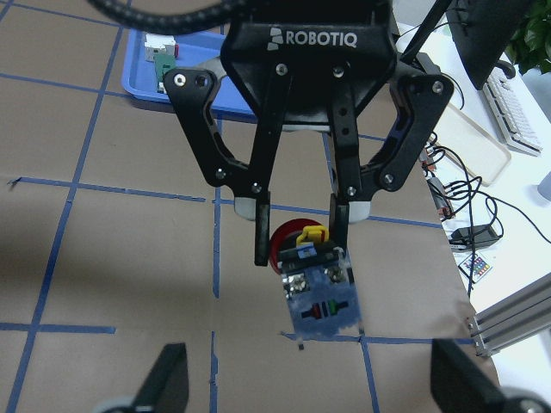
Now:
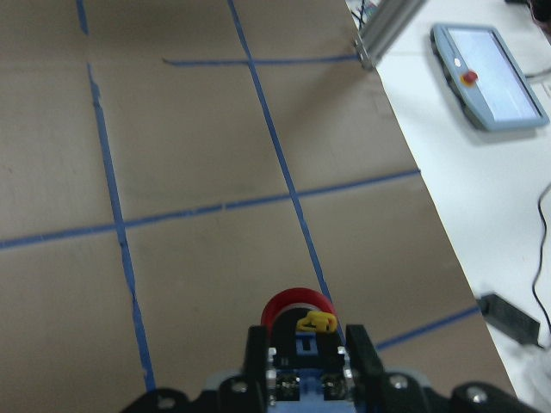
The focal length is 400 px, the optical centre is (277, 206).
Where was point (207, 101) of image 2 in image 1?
[316, 385]
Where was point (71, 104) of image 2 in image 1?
[188, 377]
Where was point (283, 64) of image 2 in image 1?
[395, 344]
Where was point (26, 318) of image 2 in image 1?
out of view
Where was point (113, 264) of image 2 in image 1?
out of view
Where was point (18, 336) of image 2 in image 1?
out of view
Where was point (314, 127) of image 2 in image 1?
out of view
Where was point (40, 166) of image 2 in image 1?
out of view
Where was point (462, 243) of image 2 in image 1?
out of view
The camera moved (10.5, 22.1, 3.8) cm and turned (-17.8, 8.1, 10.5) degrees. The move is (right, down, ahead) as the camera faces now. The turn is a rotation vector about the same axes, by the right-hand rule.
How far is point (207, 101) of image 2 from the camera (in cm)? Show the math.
In image 1: (316, 385)
Lens distortion: small
With the camera's turn undone = (316, 385) rotated by (17.8, -8.1, -10.5) degrees = (277, 246)
Disparity in y = 246 − 101 = 145 px
Pixels from centre = 246 − 206 = 40 px
Depth = (focal length × move down − pixels from centre × move ahead) / disparity = (400 × 22.1 − 40 × 3.8) / 145 = (8840 − 152) / 145 = 8688 / 145 = 59.9 cm
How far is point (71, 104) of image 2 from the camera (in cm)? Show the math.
In image 1: (188, 377)
Lens distortion: small
With the camera's turn undone = (188, 377) rotated by (17.8, -8.1, -10.5) degrees = (157, 265)
Disparity in y = 265 − 104 = 161 px
Pixels from centre = 265 − 206 = 59 px
Depth = (focal length × move down − pixels from centre × move ahead) / disparity = (400 × 22.1 − 59 × 3.8) / 161 = (8840 − 224.2) / 161 = 8615.8 / 161 = 53.5 cm
